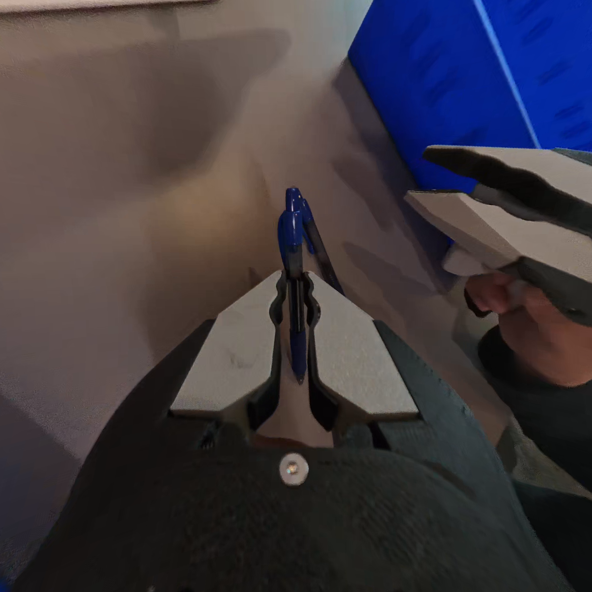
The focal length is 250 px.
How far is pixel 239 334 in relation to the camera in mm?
88

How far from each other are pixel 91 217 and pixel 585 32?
48.0cm

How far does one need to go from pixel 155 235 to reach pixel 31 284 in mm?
71

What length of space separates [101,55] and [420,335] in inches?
13.43

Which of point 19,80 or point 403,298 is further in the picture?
point 403,298

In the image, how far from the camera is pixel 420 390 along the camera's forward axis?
0.228 feet

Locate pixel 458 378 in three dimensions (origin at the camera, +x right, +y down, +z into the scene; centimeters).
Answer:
(18.4, 9.4, 28.2)

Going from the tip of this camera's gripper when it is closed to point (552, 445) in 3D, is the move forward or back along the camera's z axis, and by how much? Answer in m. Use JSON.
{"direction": "forward", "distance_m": 0.168}

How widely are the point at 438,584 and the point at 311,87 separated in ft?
0.989

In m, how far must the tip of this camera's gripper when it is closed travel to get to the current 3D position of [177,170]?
0.116

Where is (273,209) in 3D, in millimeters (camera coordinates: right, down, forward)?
(-19, -71, 204)

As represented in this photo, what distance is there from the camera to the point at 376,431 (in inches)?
2.41

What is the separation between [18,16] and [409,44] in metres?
0.265

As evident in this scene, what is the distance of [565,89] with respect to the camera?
0.914 feet

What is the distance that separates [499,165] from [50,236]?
262 mm

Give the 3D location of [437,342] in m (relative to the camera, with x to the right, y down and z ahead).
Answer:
(0.155, 0.051, 0.271)

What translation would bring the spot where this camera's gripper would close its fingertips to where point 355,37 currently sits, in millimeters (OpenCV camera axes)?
(55, -225, 77)

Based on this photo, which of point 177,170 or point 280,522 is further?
point 177,170

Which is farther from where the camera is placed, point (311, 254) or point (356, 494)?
point (311, 254)

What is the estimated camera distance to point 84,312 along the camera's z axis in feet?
0.493

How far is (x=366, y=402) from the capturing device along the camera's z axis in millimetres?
67

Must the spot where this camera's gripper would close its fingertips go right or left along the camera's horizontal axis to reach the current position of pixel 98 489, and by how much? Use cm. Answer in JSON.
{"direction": "left", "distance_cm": 3.9}

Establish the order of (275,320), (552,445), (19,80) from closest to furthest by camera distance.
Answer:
(275,320)
(19,80)
(552,445)

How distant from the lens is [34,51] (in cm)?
15.0

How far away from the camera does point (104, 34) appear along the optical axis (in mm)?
165

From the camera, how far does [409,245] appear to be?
0.263 meters

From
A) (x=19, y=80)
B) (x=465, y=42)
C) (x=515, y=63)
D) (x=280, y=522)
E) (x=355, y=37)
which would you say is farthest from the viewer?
(x=515, y=63)
